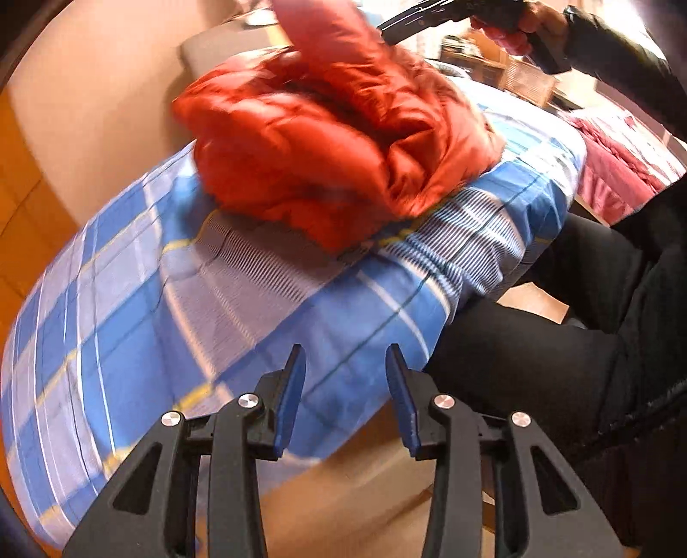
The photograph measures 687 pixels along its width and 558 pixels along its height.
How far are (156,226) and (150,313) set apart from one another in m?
0.132

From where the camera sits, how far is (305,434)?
0.148m

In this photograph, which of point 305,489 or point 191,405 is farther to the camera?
point 305,489

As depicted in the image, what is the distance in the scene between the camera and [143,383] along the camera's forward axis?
0.513ft

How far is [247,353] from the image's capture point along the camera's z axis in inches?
6.66

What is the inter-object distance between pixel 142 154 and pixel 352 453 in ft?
5.065

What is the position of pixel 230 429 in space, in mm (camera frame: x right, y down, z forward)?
(-32, 40, 63)

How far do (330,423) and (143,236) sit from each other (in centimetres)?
30.1

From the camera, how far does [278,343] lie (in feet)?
0.563

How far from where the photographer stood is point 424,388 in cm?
8.6

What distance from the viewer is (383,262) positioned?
19.8cm

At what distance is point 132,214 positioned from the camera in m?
0.289

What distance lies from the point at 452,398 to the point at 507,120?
0.598 metres

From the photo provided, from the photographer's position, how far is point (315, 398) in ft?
0.515

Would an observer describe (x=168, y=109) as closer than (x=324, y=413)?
No

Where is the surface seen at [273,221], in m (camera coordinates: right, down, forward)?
(-0.063, -0.060, 0.230)

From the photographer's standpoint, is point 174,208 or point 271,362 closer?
point 271,362
